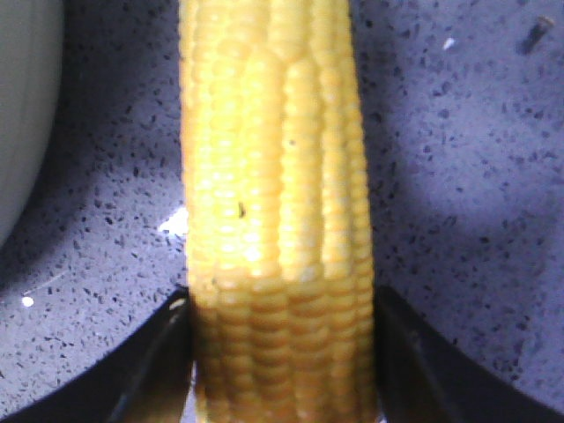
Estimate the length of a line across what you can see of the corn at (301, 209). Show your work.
Actual size ~ 4.0 cm
Endpoints: (189, 215), (368, 207)
Size in pixels = sqrt((368 - 189)**2 + (215 - 207)**2) = 179 px
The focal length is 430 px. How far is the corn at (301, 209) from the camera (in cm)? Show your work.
Distance from the camera = focal length * actual size / size in pixels = 430 * 4.0 / 179 = 9.6 cm
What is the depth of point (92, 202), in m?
0.14
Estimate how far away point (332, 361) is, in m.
0.09
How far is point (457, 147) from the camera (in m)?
0.12
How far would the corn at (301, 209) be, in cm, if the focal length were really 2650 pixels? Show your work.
Distance from the camera = focal length * actual size / size in pixels = 2650 * 4.0 / 179 = 59.2 cm
